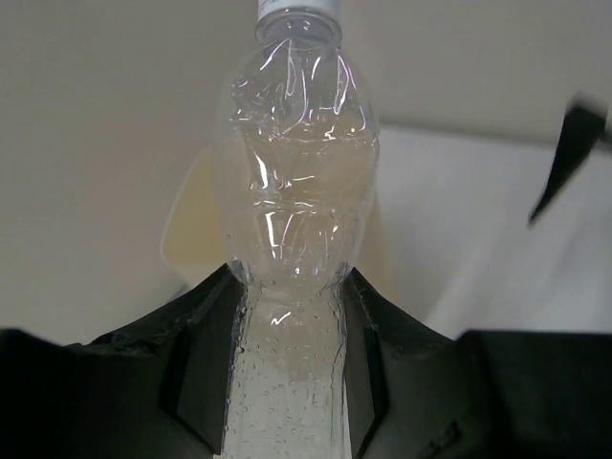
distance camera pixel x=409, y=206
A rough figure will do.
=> 26 inches
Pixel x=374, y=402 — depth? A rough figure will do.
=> 3 inches
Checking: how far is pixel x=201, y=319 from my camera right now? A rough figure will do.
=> 4 inches
